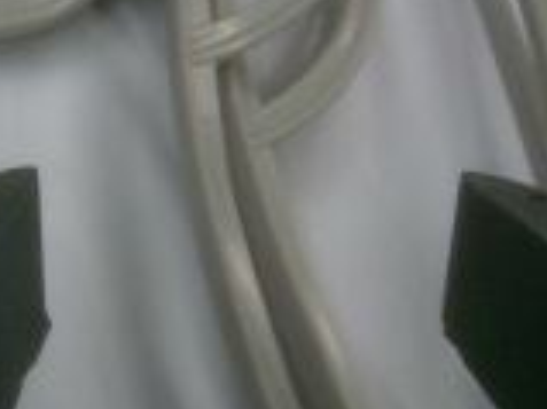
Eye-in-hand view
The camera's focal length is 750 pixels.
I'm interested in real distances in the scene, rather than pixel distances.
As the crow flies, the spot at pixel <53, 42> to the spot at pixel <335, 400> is 0.11 meters.
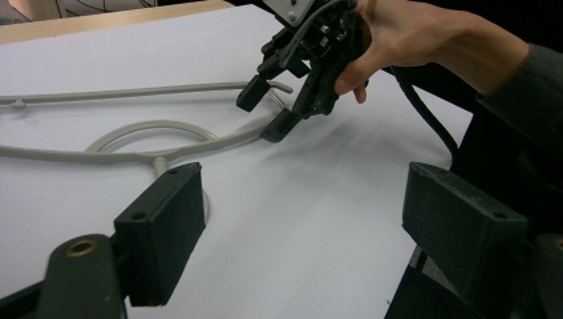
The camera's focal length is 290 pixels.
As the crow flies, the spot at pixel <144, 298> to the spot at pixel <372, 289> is 0.21 meters.
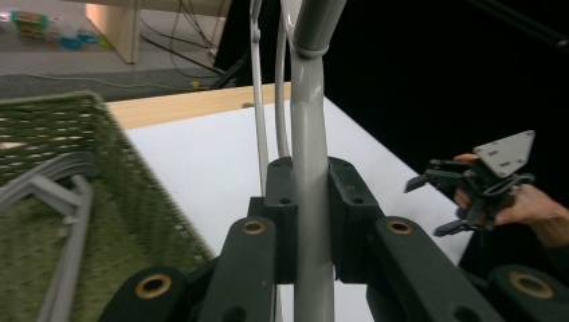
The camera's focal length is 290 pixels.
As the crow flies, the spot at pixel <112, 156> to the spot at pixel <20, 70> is 1.45 meters.
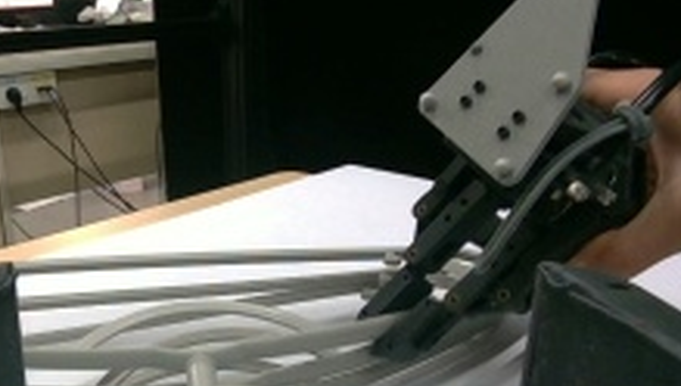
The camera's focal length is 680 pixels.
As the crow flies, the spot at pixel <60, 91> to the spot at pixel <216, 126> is 0.43 meters.
